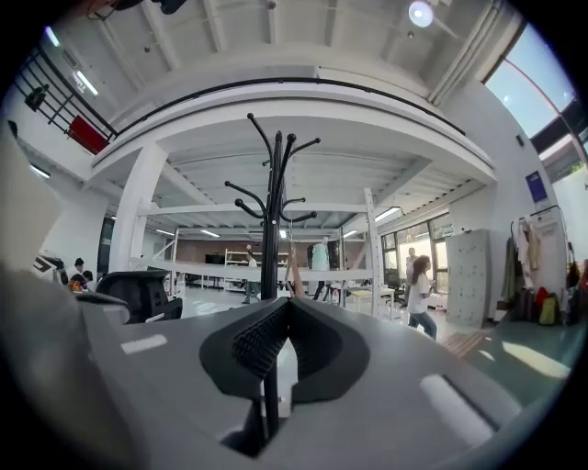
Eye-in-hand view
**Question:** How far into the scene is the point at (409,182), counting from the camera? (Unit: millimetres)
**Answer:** 1769 millimetres

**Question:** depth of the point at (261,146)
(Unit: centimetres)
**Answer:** 154.5 centimetres

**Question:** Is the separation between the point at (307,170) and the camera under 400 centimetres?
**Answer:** Yes

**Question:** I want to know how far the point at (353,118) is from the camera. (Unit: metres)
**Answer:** 0.933 metres

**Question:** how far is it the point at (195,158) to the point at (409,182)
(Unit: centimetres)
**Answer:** 326.1 centimetres

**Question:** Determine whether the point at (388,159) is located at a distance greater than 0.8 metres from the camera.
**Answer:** Yes

